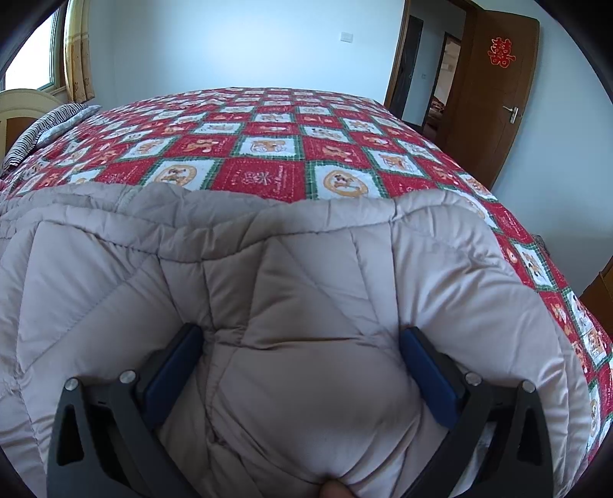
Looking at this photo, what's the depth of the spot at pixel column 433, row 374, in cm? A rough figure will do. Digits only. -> 7
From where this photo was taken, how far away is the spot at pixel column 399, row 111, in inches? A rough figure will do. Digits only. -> 116
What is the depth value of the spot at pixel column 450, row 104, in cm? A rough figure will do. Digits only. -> 163
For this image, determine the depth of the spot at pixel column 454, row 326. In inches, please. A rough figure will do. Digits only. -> 4
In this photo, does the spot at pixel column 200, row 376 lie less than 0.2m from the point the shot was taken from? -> Yes.
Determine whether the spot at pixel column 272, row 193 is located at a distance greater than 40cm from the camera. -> No.
